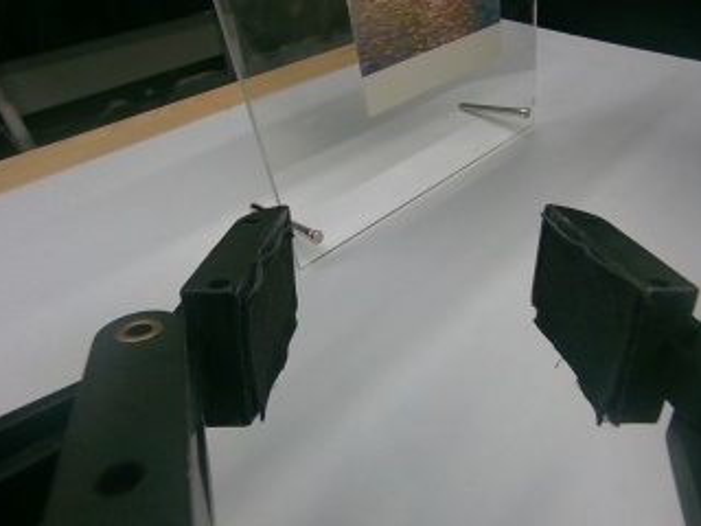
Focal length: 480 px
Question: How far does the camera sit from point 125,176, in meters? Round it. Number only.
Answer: 0.36

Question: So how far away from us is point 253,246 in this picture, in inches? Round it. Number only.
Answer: 4

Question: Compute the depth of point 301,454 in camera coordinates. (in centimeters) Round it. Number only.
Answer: 19

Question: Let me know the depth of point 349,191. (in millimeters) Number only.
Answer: 298

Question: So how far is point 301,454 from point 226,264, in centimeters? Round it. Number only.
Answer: 13

